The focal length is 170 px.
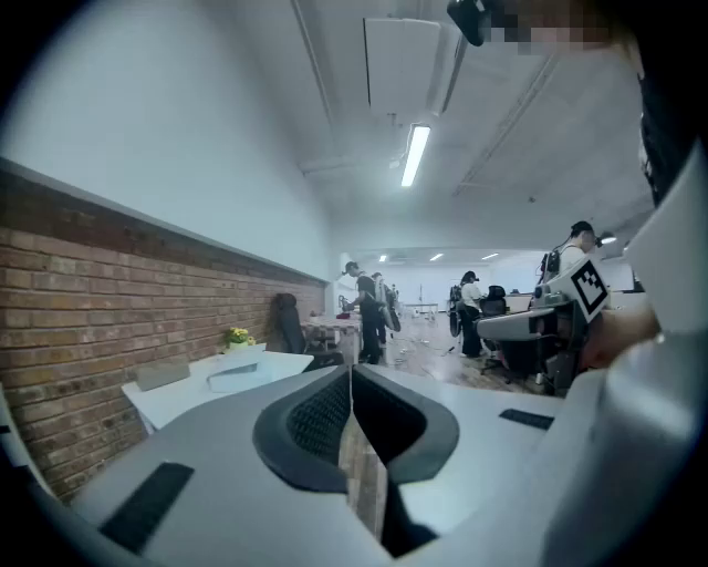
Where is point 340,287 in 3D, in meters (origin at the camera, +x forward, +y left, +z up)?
(3.840, 0.241, -0.076)

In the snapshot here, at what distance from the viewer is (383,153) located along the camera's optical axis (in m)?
1.707

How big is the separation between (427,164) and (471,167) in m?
0.912

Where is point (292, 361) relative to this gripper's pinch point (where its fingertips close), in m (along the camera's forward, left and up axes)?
(0.745, 0.331, -0.380)

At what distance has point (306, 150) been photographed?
1.842 m

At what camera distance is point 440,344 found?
3.105 meters

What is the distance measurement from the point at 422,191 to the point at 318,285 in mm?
2857

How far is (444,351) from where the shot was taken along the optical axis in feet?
8.909

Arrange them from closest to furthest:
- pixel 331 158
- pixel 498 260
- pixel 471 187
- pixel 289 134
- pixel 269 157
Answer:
pixel 269 157 → pixel 289 134 → pixel 331 158 → pixel 471 187 → pixel 498 260

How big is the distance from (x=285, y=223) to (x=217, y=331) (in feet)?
3.818

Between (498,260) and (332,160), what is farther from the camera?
(498,260)

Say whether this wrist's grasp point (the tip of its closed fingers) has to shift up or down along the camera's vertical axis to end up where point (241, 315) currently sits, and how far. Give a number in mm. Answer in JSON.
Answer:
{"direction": "down", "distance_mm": 176}

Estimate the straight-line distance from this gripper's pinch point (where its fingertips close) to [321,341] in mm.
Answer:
1850

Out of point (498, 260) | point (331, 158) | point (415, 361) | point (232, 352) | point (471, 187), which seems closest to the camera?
point (232, 352)

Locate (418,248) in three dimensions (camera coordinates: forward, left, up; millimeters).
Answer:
(3253, -1404, 733)

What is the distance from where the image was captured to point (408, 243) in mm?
3191

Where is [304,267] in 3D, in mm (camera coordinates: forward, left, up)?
(2035, 572, 209)

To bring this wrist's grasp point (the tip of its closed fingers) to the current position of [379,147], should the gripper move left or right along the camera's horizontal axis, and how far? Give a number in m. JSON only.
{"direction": "right", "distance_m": 0.407}

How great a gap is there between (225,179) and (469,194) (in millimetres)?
4427

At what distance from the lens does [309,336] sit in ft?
6.806

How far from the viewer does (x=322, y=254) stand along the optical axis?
2.828 meters

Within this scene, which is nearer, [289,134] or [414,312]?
[289,134]

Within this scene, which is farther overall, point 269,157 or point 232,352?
point 269,157

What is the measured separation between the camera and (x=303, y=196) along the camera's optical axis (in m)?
1.978

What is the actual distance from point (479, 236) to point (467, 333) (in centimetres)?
218.3

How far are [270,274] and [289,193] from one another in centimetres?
88.6

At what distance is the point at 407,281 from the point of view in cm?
542.3
